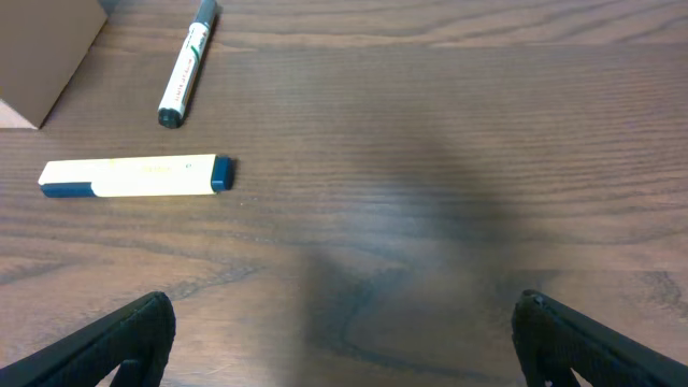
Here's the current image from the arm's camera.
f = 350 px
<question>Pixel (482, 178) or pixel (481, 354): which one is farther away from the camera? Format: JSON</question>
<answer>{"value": "pixel (482, 178)"}</answer>
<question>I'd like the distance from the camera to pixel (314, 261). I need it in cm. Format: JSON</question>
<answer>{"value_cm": 19.3}</answer>
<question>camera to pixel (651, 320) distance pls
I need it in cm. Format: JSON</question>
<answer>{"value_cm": 17.0}</answer>
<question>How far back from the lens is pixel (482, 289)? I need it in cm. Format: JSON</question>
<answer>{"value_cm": 18.1}</answer>
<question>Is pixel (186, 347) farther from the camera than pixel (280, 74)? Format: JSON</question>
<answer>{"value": false}</answer>
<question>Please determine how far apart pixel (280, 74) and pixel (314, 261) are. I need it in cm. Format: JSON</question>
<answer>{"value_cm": 15.3}</answer>
